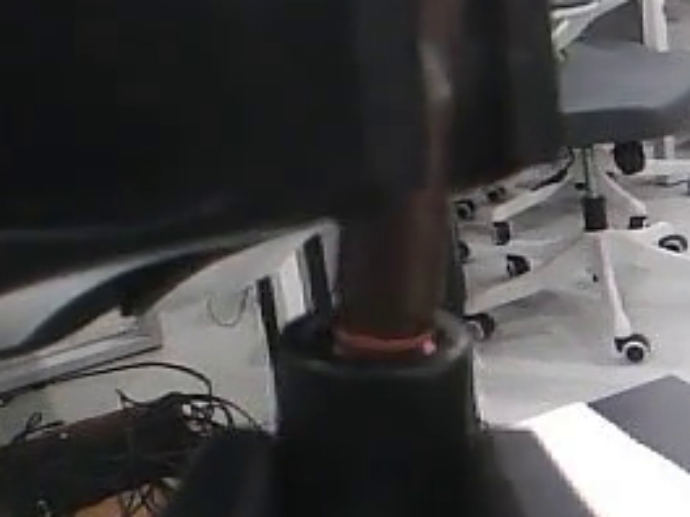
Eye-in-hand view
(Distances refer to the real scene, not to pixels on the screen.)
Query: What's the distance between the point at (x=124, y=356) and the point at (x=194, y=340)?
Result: Roughly 0.16 meters
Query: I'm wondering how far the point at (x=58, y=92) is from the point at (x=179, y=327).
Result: Roughly 2.89 meters
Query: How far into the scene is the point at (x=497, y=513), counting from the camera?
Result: Roughly 0.10 meters
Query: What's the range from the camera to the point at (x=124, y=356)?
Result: Roughly 2.87 meters
